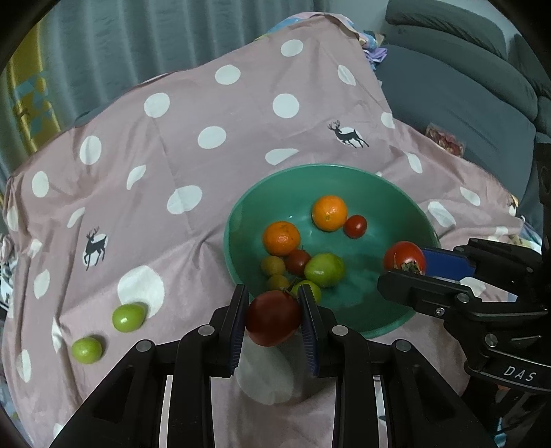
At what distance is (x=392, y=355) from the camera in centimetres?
6.1

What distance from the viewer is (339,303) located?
0.700 feet

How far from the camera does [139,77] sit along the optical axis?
548 mm

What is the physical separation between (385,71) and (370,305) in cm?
73.7

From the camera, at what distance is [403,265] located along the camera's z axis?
0.10m

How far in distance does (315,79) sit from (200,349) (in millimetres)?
591

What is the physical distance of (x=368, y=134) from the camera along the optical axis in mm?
457

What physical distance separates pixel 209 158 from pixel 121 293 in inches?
12.43

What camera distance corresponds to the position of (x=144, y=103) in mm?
378

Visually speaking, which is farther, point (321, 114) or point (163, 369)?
point (321, 114)

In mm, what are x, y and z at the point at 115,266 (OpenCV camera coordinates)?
(-243, 48, 257)

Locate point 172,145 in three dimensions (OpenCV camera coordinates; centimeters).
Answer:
(-23.9, -21.3, 42.7)

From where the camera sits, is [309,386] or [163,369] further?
[309,386]

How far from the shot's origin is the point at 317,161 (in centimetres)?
37.5

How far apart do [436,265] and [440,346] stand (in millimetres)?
146

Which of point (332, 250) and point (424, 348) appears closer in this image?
point (424, 348)

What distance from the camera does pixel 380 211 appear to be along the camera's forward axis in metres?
0.25
